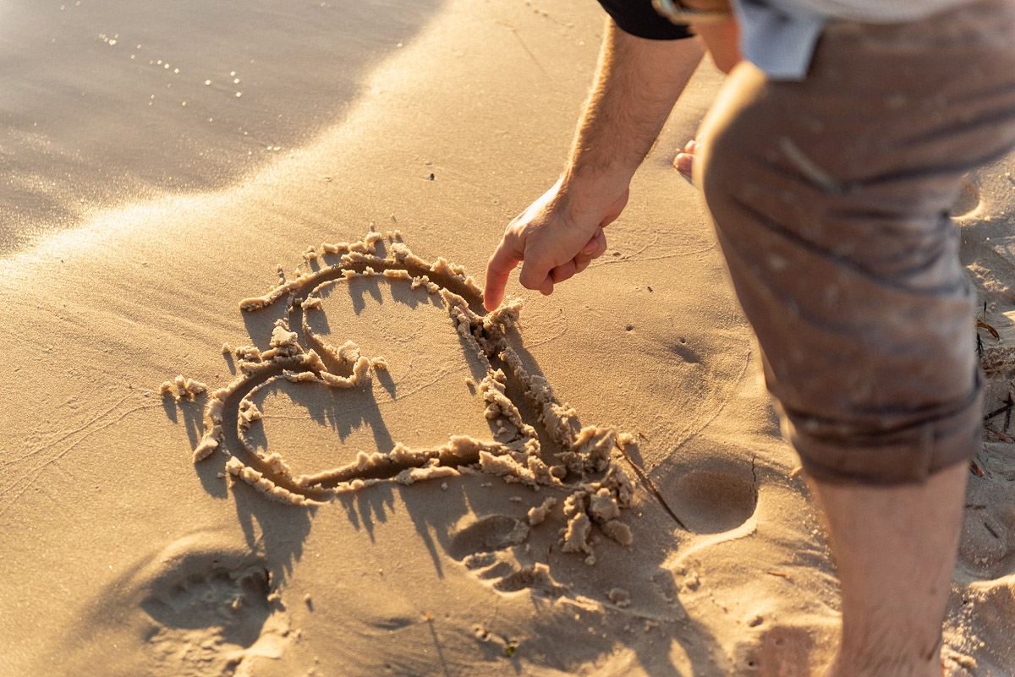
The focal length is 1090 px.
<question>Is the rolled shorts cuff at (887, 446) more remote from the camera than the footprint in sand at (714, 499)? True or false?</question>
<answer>False.</answer>
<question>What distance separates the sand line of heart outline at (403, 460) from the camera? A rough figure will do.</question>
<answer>1.3 m.</answer>
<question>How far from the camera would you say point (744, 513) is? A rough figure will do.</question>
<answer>1.3 m.</answer>
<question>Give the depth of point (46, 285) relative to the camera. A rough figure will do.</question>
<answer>1.5 m.</answer>
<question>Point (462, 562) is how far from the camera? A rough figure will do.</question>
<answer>1.2 m.</answer>
